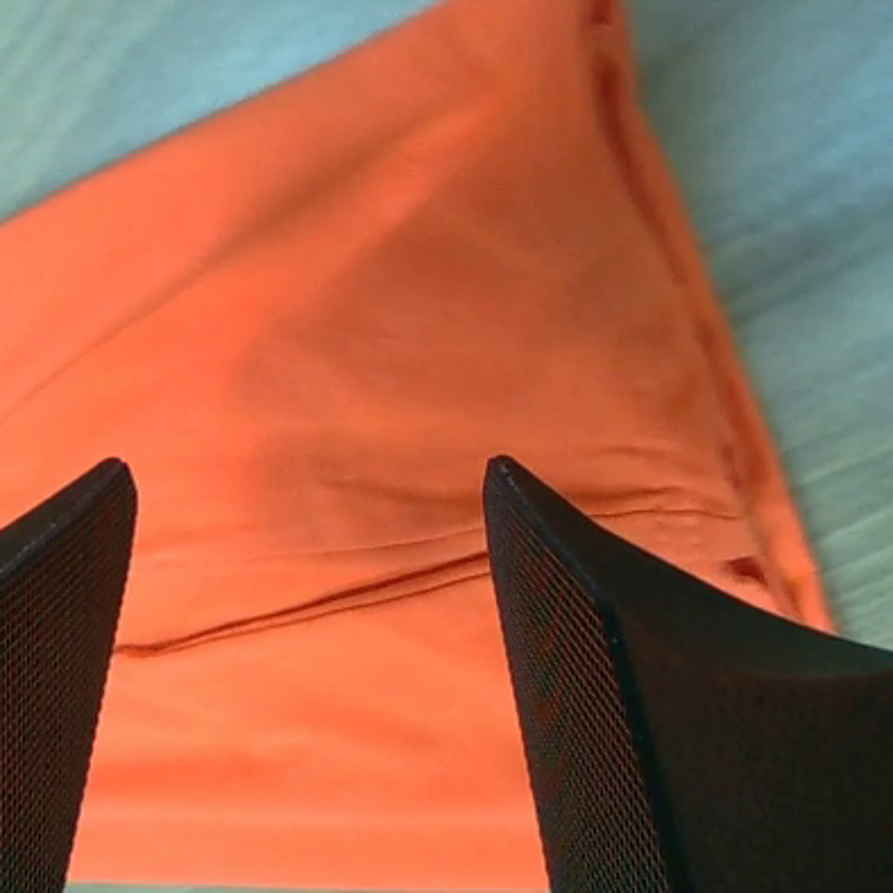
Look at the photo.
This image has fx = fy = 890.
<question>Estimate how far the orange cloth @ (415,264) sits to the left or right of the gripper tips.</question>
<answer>2.1 cm right</answer>
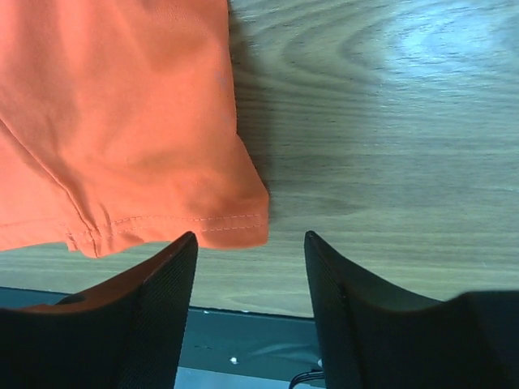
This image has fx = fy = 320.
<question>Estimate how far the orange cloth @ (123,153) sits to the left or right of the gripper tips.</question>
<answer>5.7 cm left</answer>
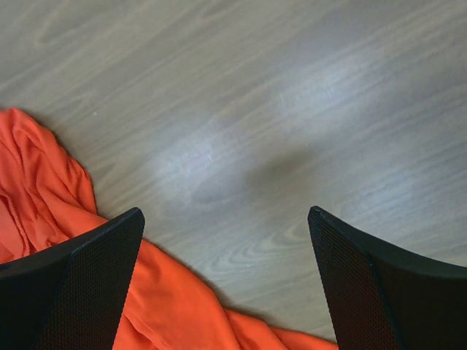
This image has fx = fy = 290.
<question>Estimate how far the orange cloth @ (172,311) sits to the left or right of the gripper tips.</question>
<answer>5.5 cm left</answer>
